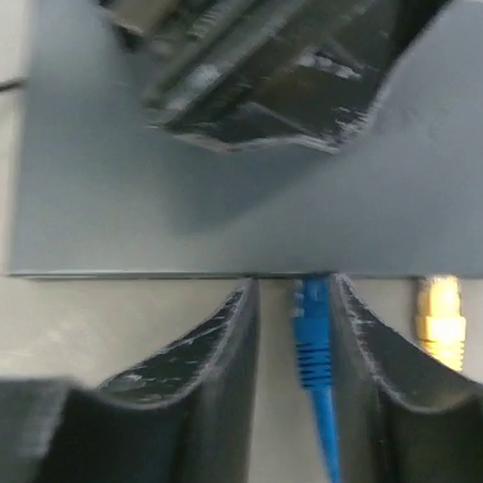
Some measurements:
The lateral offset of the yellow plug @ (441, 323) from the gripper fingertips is 50 millimetres to the right.
